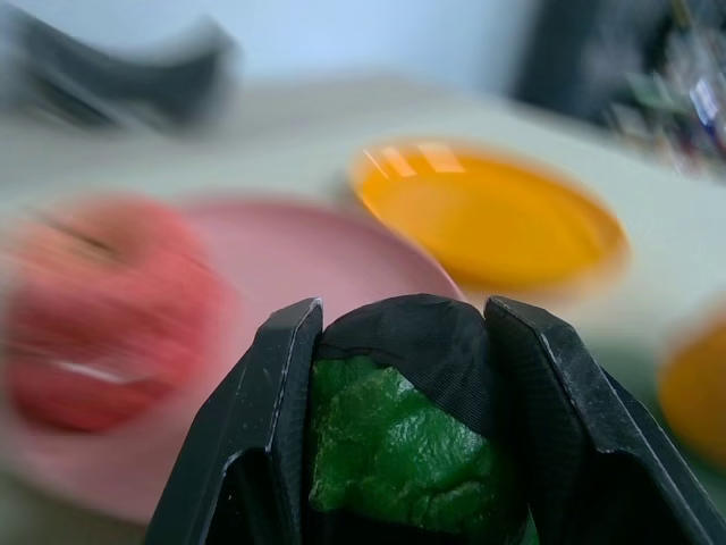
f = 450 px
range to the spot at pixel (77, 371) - 14.6 centimeters
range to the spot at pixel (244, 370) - 7.0 centimeters
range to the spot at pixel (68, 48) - 42.3 centimeters
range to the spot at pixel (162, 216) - 16.3 centimeters
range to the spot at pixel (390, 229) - 26.7 centimeters
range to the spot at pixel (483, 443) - 6.9 centimeters
